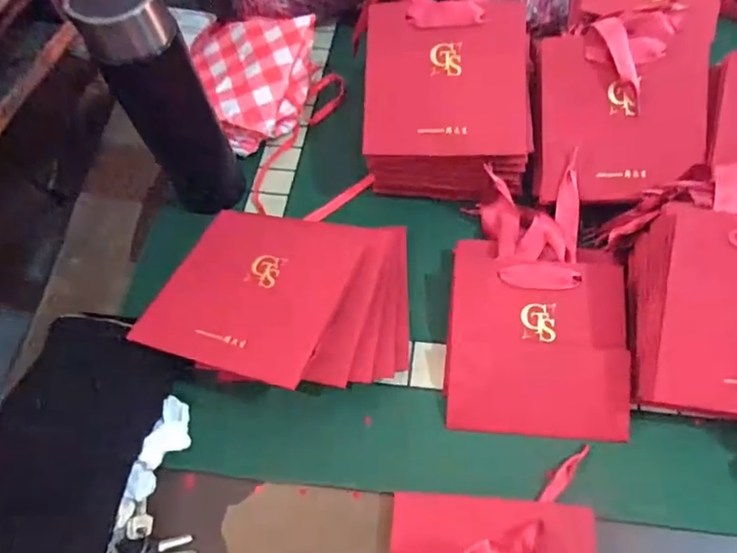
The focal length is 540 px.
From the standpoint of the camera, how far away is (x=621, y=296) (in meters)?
0.419

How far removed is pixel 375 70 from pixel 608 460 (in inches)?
15.14

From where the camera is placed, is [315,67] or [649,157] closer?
[649,157]

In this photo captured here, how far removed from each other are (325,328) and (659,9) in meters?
0.390

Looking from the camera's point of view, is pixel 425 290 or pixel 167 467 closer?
pixel 167 467

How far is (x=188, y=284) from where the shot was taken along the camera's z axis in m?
0.441

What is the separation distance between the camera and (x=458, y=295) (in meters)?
0.445

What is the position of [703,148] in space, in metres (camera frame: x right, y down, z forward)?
(0.286, -0.110, 0.436)

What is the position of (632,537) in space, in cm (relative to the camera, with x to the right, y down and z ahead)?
(25.3, 24.9, 49.5)

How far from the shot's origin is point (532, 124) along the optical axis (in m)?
0.463

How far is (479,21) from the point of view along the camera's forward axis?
47.3 centimetres

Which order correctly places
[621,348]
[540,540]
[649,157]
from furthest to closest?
1. [649,157]
2. [621,348]
3. [540,540]

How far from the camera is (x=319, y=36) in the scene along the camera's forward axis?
65.4 centimetres

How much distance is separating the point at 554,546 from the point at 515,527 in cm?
2.8

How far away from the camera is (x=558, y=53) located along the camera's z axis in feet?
1.507

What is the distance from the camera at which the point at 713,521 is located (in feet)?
1.248

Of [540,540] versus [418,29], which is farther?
[418,29]

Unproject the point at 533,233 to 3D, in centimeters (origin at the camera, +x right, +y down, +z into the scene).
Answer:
(14.4, -3.8, 45.8)

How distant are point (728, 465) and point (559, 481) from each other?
0.127m

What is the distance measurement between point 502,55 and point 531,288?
0.673 ft

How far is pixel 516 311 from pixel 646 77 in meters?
0.231

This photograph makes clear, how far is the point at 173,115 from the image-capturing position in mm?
468

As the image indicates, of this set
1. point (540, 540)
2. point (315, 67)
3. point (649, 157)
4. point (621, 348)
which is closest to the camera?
point (540, 540)
